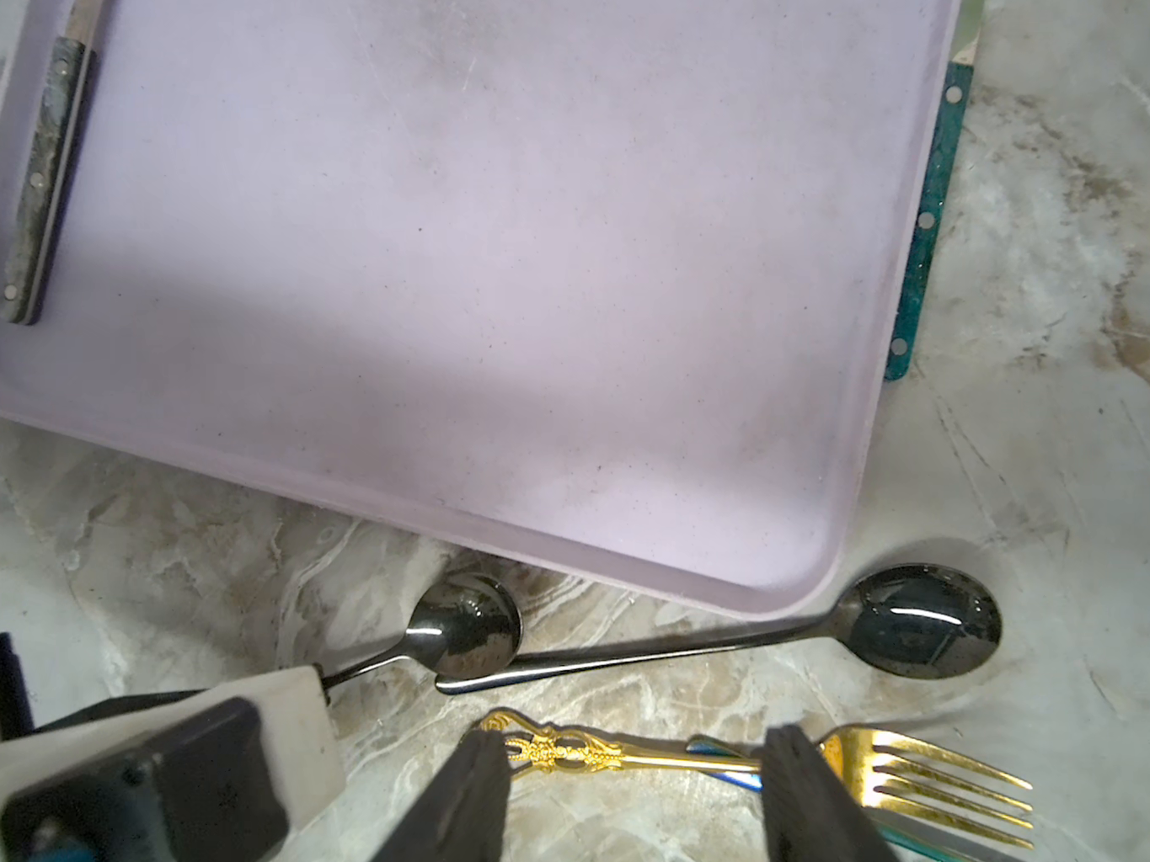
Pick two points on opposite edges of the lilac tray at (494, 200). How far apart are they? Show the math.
Real size ≈ 39.1 cm
Edge pixels: (3, 100), (899, 284)
Size in the image = √((899 - 3)² + (284 - 100)²) = 915 px
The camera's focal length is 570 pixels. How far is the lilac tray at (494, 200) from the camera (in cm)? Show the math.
Depth = focal length × real size / size in the image = 570 × 39.1 / 915 = 24.4 cm
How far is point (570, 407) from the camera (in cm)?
22.8
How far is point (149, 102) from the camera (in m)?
0.249
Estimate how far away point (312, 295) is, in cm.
23.8
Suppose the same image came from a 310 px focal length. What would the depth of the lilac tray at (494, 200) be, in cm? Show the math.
Depth = focal length × real size / size in the image = 310 × 39.1 / 915 = 13.2 cm
